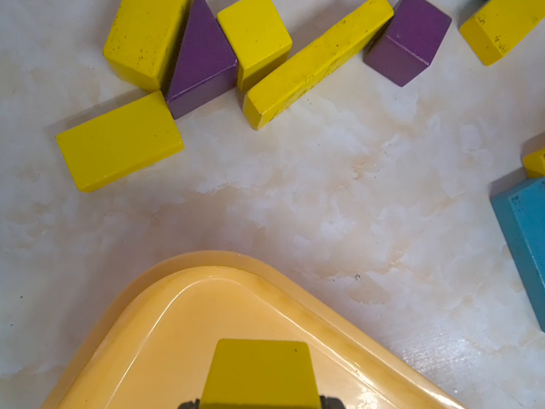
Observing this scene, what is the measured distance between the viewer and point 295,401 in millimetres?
80

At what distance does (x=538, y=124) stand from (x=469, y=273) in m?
0.102

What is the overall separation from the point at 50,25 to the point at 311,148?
6.34 inches

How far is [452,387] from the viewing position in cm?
21.7

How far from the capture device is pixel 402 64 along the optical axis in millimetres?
206

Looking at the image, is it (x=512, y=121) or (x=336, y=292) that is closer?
(x=336, y=292)

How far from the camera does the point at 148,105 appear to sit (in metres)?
0.183

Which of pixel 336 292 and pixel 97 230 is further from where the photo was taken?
pixel 336 292

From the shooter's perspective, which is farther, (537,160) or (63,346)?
(537,160)

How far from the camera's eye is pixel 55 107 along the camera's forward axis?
18.9 centimetres

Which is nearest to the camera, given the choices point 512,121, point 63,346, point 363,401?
point 63,346

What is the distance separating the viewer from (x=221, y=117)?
20.4cm

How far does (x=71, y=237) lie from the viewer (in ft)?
0.611

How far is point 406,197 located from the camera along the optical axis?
22.0 centimetres

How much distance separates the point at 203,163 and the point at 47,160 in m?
0.086

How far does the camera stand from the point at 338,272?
0.210 m

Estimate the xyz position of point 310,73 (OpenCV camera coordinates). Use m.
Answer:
(0.019, -0.063, 0.185)

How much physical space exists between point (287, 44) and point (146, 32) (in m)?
0.071

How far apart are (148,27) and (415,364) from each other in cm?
23.4

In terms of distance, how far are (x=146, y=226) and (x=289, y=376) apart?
0.133 m

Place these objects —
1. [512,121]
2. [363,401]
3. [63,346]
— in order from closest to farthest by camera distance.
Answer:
1. [63,346]
2. [363,401]
3. [512,121]

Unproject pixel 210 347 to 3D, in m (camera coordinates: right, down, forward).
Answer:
(-0.036, 0.077, 0.191)

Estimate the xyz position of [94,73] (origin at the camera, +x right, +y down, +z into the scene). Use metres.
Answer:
(-0.101, -0.069, 0.194)
